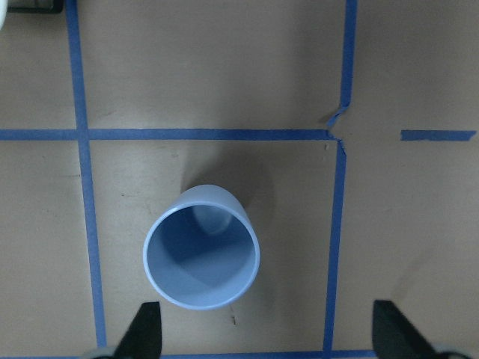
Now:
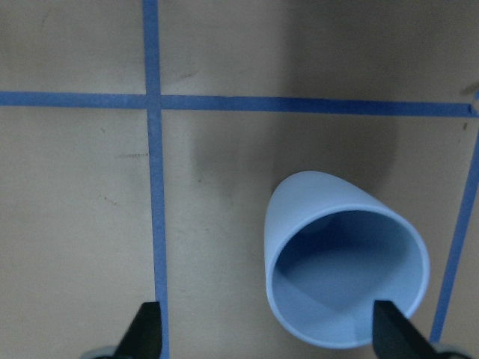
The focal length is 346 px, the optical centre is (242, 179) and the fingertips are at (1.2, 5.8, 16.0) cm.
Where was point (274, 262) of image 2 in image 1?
[147, 244]
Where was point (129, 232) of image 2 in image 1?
[67, 238]
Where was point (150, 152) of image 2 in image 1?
[81, 174]
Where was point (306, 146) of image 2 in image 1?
[203, 165]
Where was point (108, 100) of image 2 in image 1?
[47, 134]
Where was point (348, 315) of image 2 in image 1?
[217, 289]
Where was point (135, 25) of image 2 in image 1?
[65, 78]
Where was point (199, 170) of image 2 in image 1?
[122, 187]
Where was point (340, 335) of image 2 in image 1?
[207, 301]
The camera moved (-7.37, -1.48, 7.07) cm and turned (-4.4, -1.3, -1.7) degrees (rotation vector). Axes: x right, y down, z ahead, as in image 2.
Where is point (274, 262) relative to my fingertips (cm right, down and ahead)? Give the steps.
In image 1: (147, 244)
Lens distortion: small
Corrected for the turn = (147, 244) rotated by (4.4, 1.3, 1.7) degrees = (155, 214)
Parallax in x = 155 - 274 = -119 px
Pixels from centre = 155 - 242 = -87 px
Depth = (focal length · move right - pixels from centre · move ahead) / parallax = (346 · (-7.37) - (-87) · 7.07) / (-119) = (-2550.02 - (-615.09)) / (-119) = -1934.93 / (-119) = 16.3 cm
Right of the camera = (x - centre x) · depth / focal length = (274 - 242) · 16.3 / 346 = 1.5 cm
Down from the camera = (y - centre y) · depth / focal length = (262 - 179) · 16.3 / 346 = 3.9 cm
From the fingertips = (right, down, depth) - fingertips = (1.5, 3.9, 16.3) - (1.2, 5.8, 16.0) = (0.3, -1.9, 0.3) cm
If I closed now, would that point be between the fingertips? no
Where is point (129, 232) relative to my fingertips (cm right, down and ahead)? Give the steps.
In image 1: (67, 238)
Lens distortion: small
Corrected for the turn = (67, 238) rotated by (4.4, 1.3, 1.7) degrees = (77, 205)
Parallax in x = 77 - 129 = -52 px
Pixels from centre = 77 - 242 = -165 px
Depth = (focal length · move right - pixels from centre · move ahead) / parallax = (346 · (-7.37) - (-165) · 7.07) / (-52) = (-2550.02 - (-1166.55)) / (-52) = -1383.47 / (-52) = 26.6 cm
Right of the camera = (x - centre x) · depth / focal length = (129 - 242) · 26.6 / 346 = -8.7 cm
Down from the camera = (y - centre y) · depth / focal length = (232 - 179) · 26.6 / 346 = 4.1 cm
From the fingertips = (right, down, depth) - fingertips = (-8.7, 4.1, 26.6) - (1.2, 5.8, 16.0) = (-9.9, -1.7, 10.6) cm
If I closed now, would that point be between the fingertips? no
